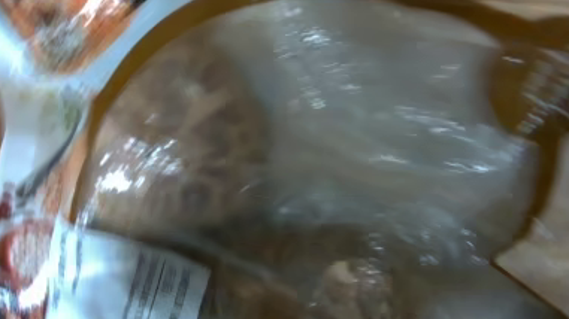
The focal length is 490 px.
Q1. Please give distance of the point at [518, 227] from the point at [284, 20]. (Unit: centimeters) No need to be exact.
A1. ~7 cm

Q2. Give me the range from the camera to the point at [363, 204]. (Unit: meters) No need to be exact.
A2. ~0.11 m

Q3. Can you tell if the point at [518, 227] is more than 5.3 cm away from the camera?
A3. yep

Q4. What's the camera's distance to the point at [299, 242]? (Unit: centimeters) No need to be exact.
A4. ~12 cm

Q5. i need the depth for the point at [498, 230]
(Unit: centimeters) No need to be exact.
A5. ~11 cm

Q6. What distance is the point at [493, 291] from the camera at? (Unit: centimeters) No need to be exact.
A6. ~11 cm

